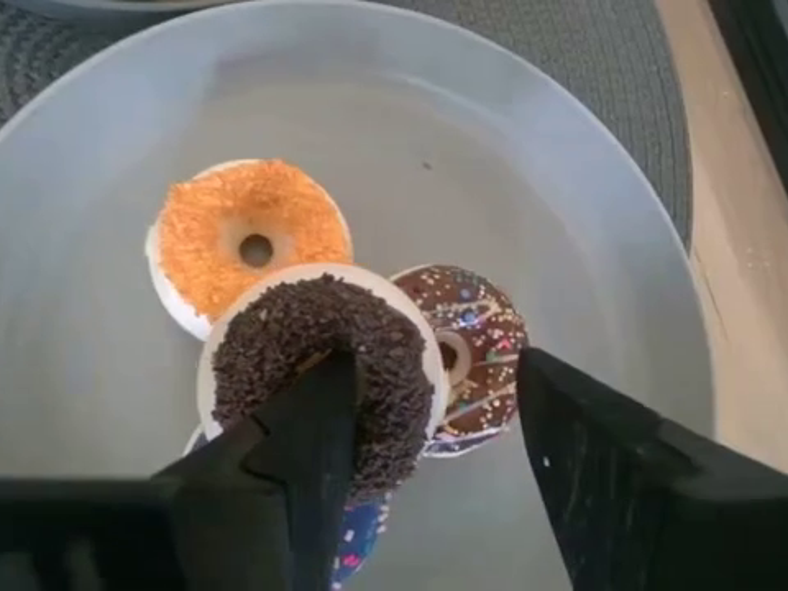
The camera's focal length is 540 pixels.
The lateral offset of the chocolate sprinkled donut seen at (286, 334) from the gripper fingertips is 0.028 m to the left.
